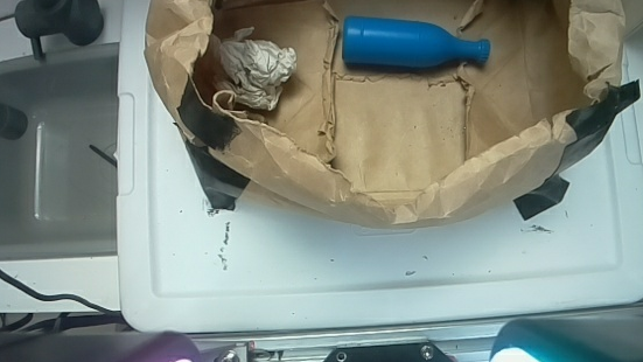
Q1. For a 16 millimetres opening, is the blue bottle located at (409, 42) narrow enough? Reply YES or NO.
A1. NO.

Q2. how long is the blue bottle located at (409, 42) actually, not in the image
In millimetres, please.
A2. 116 millimetres.

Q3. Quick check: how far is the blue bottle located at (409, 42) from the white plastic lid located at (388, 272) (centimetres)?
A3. 17.8 centimetres.

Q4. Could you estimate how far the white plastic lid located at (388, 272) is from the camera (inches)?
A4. 11.9 inches.

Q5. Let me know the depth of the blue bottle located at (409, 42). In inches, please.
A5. 11.4 inches.

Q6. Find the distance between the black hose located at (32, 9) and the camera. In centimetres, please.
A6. 29.1 centimetres.

